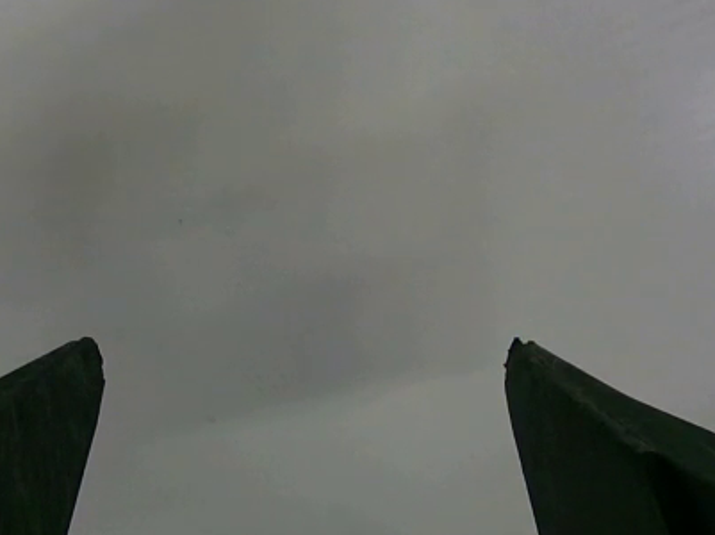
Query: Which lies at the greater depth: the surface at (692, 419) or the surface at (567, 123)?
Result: the surface at (692, 419)
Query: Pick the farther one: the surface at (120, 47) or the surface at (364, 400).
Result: the surface at (364, 400)
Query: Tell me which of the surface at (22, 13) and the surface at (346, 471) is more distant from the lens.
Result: the surface at (346, 471)
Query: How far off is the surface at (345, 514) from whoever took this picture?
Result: roughly 11.7 in
